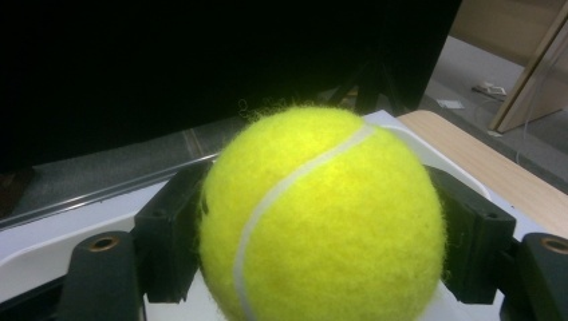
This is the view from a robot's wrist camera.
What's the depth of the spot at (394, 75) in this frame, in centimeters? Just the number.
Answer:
135.6
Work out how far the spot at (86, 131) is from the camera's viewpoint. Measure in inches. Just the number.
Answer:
41.8
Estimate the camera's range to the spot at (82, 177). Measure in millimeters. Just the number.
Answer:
1241
